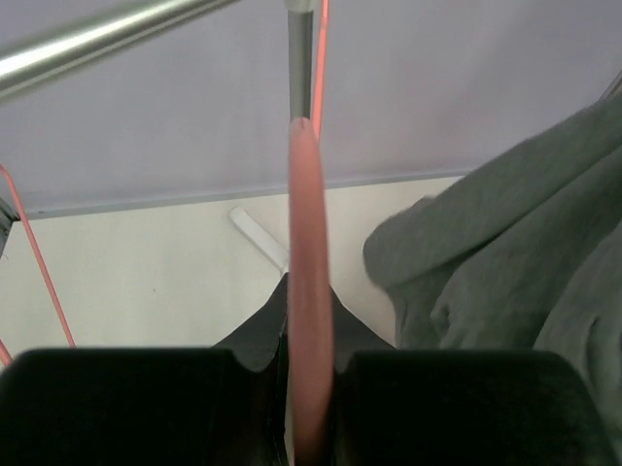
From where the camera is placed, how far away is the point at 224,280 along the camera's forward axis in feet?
2.15

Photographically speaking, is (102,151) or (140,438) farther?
(102,151)

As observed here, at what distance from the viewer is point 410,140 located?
2.499ft

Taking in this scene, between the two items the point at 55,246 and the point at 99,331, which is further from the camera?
the point at 55,246

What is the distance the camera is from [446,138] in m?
0.78

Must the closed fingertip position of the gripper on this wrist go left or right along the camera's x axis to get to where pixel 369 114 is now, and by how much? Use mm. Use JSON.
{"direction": "right", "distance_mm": 106}

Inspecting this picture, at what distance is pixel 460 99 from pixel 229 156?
44.3cm

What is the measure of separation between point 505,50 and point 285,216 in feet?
1.59

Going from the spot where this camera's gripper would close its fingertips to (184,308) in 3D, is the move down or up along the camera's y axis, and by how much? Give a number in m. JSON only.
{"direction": "down", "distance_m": 0.099}

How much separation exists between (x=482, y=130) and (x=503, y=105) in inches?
2.45

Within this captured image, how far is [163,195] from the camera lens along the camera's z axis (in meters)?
0.76

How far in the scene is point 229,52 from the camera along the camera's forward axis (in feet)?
1.81

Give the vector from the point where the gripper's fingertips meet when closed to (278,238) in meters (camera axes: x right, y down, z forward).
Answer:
(-0.062, -0.016, 0.567)

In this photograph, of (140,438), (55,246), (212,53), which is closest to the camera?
(140,438)

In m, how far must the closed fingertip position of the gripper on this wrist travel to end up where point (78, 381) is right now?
0.12

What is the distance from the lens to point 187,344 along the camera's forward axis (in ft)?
1.93

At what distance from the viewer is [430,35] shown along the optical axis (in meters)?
0.59

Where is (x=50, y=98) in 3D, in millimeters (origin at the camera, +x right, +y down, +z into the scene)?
(-390, -206, 557)

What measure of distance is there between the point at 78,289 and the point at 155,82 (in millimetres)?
365

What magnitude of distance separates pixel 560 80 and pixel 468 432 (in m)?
0.87

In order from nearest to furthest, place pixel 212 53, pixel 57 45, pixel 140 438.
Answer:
pixel 140 438, pixel 57 45, pixel 212 53

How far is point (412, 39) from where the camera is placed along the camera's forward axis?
0.59m

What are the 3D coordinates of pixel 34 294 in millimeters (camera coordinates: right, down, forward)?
(-462, 97, 622)

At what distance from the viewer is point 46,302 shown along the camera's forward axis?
0.61 meters

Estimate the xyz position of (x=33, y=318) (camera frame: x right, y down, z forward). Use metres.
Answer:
(-0.445, 0.132, 0.597)

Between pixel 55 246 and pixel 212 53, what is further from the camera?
pixel 55 246

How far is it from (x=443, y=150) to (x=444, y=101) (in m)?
0.13
